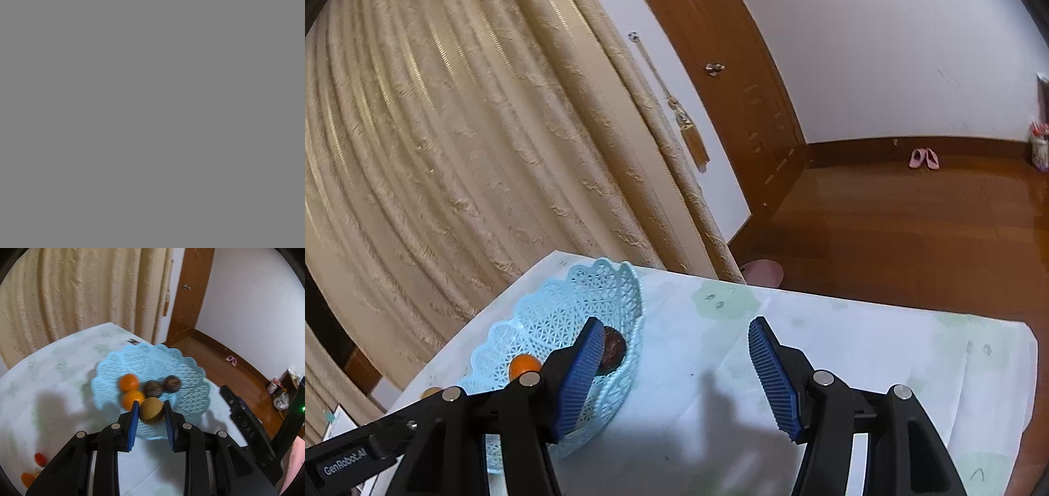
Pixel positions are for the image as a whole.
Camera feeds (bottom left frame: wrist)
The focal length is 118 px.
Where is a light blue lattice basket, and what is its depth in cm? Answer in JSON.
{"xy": [171, 362], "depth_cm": 28.0}
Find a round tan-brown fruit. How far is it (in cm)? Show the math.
Location: (151, 410)
Edge pixels: (151, 397), (151, 425)
Apparent size = 425 − 397 = 28 px
Physical size ≈ 2.9 cm
Depth = focal length × physical size ÷ apparent size = 118 × 2.9 ÷ 28 = 12.2 cm
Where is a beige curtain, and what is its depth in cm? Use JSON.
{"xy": [76, 289], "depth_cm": 35.9}
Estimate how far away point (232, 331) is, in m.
1.68
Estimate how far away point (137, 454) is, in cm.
15.6
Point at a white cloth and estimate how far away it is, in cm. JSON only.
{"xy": [57, 370], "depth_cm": 24.8}
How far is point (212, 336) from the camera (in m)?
2.03
